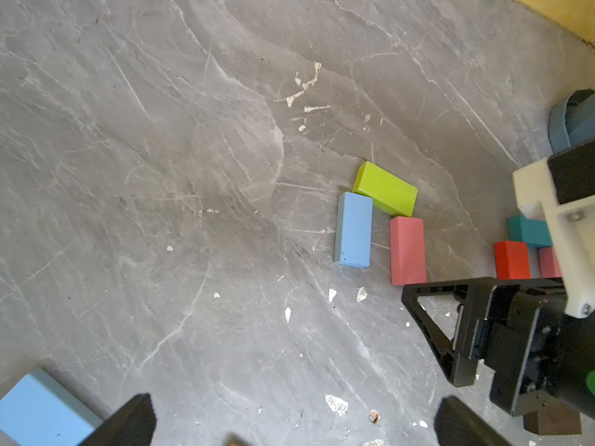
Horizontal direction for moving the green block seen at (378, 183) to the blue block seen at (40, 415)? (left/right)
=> left
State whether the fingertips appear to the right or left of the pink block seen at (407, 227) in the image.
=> left
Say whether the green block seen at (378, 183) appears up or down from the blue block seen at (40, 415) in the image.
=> up
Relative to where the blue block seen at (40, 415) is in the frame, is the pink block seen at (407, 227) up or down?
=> up
